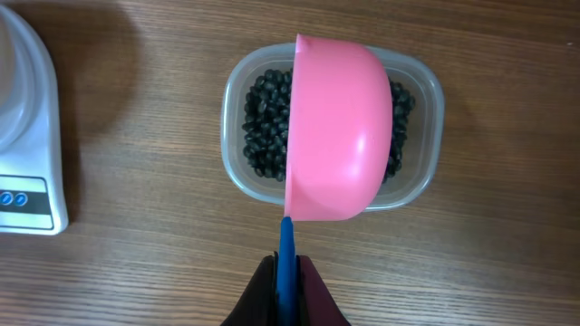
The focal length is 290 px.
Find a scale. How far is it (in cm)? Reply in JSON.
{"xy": [33, 206], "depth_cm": 28.2}
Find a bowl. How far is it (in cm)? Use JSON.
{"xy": [408, 71], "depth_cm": 21.1}
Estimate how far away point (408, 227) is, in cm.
30.2
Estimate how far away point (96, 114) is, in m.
0.288
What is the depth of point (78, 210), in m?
0.303
